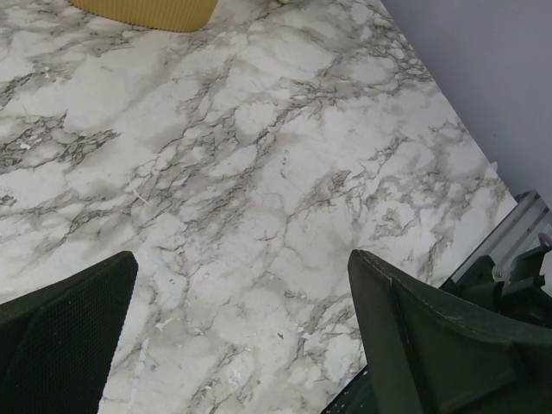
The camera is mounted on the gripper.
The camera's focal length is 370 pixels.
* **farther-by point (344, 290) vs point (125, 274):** 0.33 metres
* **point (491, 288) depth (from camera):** 0.49 metres
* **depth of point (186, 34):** 0.49 metres
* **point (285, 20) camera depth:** 0.58 metres
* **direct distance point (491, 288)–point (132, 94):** 0.51 metres
